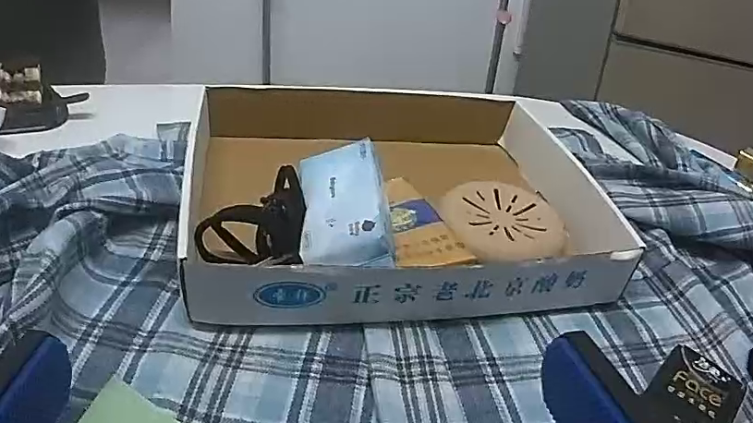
[INFO] the blue wipes packet seen at [346, 224] span across (centimetres): 3.9
[INFO] point-to-point distance the cardboard box seen at [439, 141]–the blue wipes packet seen at [346, 224] (centimetres): 18.8
[INFO] farther object (the cardboard box seen at [439, 141] | the blue wipes packet seen at [346, 224]): cardboard box
